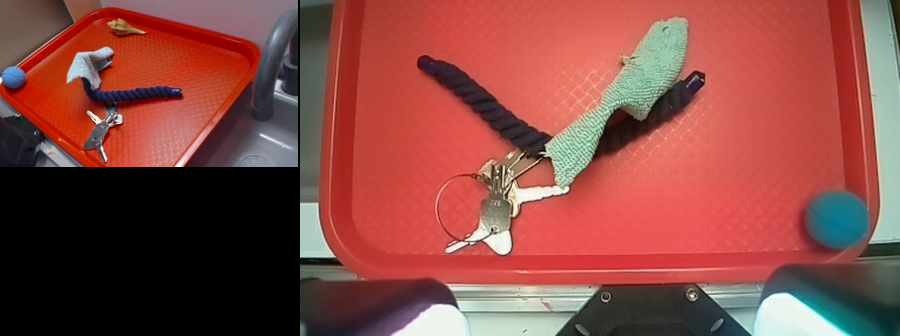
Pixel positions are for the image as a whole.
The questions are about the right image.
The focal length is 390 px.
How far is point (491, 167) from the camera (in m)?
0.29
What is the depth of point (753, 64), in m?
0.30
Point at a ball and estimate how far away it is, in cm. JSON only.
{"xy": [836, 219], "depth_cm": 25.9}
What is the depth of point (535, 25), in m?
0.30
